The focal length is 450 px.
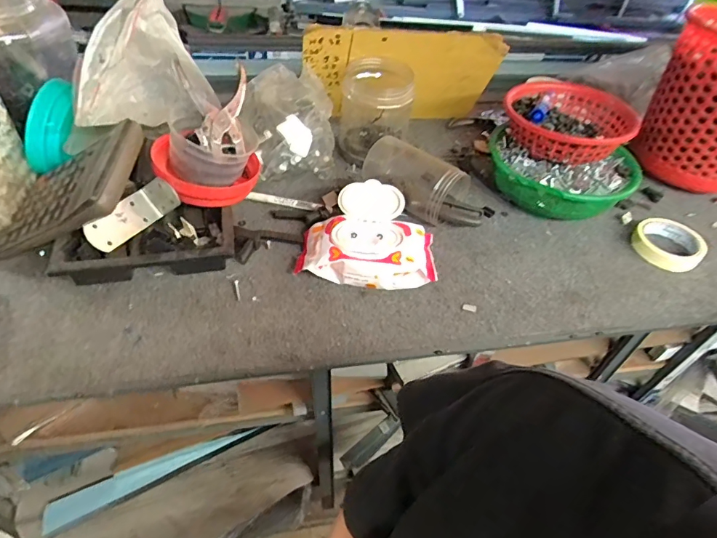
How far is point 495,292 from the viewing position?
597 mm

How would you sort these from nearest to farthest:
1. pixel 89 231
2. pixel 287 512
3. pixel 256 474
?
pixel 89 231 < pixel 256 474 < pixel 287 512

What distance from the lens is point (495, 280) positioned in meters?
0.61

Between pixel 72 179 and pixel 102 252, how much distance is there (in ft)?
0.35

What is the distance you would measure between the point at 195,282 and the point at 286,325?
0.14 m

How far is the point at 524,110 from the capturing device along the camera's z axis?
0.69 m

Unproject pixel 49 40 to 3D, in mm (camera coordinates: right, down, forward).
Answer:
(-470, -348, 680)

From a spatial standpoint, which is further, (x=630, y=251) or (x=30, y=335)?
(x=630, y=251)

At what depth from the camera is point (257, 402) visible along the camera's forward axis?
67.6 cm

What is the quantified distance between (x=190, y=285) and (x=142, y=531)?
0.60 m

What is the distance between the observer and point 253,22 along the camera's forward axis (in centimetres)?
179.6

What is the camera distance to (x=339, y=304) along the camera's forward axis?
56.6 cm

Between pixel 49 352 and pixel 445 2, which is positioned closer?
pixel 49 352

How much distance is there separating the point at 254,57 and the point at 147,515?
980 millimetres

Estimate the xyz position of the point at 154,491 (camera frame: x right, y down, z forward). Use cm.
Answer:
(-38.4, 42.0, 84.3)

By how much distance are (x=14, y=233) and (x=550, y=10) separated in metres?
2.50

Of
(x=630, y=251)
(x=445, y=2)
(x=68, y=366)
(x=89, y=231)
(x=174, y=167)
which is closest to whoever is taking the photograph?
(x=68, y=366)

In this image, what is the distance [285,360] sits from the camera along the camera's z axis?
0.50 metres

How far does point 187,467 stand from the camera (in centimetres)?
85.2

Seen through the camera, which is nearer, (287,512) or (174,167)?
(174,167)

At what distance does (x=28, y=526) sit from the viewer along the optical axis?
2.750 feet

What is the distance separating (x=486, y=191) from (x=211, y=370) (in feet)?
1.66

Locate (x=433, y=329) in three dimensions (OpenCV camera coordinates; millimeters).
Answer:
(91, 74, 547)
